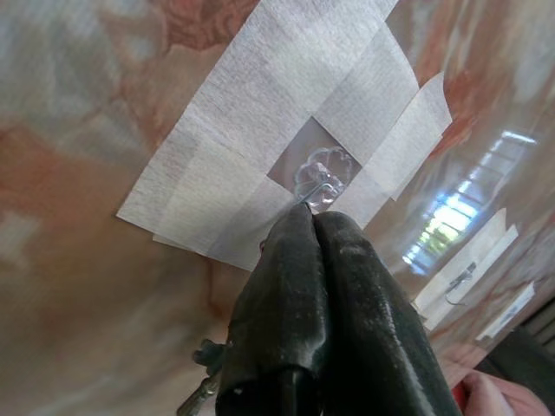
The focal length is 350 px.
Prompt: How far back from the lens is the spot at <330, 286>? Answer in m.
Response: 0.065m

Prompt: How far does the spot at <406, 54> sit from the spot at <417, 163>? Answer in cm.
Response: 5.4cm

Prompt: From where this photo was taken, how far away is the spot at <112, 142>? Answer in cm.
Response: 8.5cm

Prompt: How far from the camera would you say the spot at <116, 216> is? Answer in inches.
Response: 3.8in

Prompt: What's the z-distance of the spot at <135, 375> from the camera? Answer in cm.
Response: 13.7cm

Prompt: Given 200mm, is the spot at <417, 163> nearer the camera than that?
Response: yes

